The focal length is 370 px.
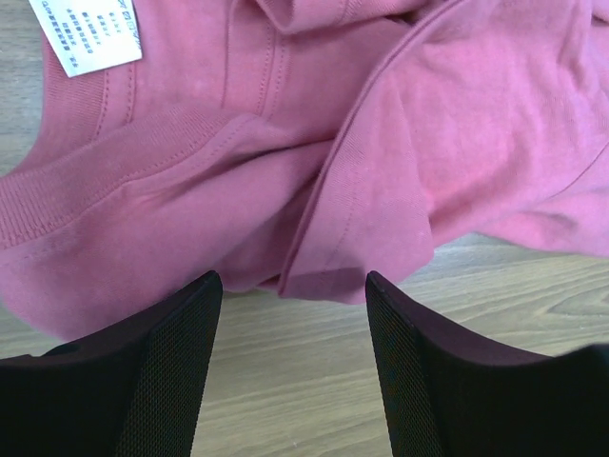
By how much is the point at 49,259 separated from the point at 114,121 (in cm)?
6.2

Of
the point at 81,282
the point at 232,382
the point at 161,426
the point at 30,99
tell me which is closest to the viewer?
the point at 161,426

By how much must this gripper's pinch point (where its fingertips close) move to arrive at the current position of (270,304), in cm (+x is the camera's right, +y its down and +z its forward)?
(-1.2, 1.7, 3.7)

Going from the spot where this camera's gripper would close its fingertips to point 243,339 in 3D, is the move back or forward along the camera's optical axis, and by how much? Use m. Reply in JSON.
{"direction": "forward", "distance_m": 0.038}

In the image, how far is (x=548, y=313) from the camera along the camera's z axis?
0.770 ft

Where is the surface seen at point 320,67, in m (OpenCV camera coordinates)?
(0.006, -0.071, 0.159)

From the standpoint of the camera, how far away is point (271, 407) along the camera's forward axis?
0.20 meters

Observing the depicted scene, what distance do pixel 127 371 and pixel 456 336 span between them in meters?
0.07

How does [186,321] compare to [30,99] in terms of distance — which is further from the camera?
[30,99]

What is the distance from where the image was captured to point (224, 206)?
133mm

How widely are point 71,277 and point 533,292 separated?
24.2 cm

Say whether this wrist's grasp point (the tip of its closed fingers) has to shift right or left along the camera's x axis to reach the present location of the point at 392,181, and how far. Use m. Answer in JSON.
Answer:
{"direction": "right", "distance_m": 0.040}

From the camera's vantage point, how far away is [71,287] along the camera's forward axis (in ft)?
0.39

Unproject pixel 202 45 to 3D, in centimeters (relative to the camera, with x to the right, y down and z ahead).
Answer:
(-4.3, -7.6, 15.0)

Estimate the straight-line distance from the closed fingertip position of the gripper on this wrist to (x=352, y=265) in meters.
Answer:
0.03

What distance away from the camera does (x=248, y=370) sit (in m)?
0.19

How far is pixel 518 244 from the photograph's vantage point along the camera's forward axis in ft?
0.68

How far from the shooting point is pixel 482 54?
0.15 m

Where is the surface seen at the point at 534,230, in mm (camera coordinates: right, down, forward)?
(122, -1, 199)

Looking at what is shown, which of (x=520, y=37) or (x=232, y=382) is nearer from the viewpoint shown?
(x=520, y=37)

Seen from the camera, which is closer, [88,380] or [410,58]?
[88,380]

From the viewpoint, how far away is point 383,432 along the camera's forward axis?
225 millimetres

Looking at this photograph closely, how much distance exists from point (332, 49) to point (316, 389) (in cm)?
17.1

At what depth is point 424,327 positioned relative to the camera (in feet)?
0.29

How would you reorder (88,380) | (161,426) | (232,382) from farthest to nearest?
(232,382)
(161,426)
(88,380)

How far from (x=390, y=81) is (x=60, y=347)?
0.438 feet

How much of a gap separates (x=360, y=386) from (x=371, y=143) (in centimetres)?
14.1
